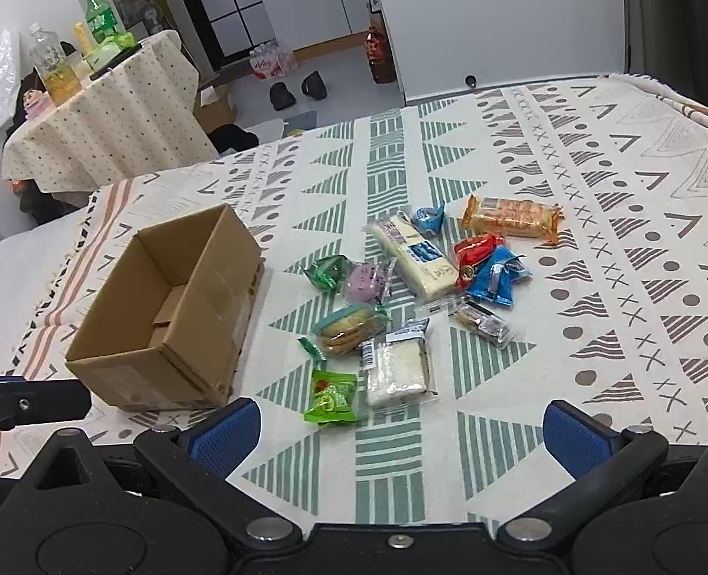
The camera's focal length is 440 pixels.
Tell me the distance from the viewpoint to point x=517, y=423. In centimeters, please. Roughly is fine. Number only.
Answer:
30
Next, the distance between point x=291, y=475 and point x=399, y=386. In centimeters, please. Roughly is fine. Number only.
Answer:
11
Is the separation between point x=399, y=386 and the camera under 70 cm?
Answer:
yes
